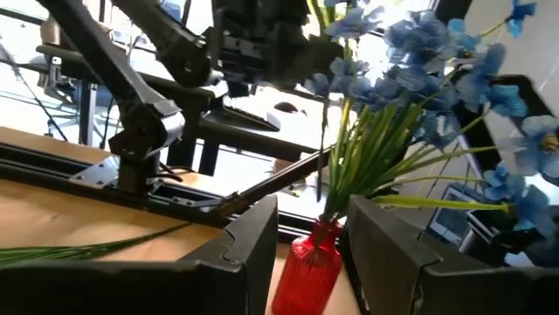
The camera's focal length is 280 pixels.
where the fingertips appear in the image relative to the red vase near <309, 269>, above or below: Above
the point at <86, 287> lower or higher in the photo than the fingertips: Lower
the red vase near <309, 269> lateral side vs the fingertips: Right
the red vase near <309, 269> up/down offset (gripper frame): Down by 14.0 centimetres
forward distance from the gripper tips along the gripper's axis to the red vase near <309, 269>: 12.8 centimetres
